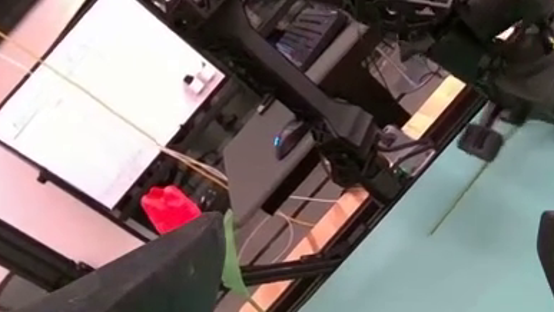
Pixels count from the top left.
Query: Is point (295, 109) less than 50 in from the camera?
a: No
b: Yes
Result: b
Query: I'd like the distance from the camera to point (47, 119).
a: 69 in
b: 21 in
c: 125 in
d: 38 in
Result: c
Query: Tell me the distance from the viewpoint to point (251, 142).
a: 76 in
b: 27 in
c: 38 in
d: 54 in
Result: d
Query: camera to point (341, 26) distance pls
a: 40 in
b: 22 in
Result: a
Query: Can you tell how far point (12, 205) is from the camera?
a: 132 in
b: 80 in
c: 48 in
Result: a
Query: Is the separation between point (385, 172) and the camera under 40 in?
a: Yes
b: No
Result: a
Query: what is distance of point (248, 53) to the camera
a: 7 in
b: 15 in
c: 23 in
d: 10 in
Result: c
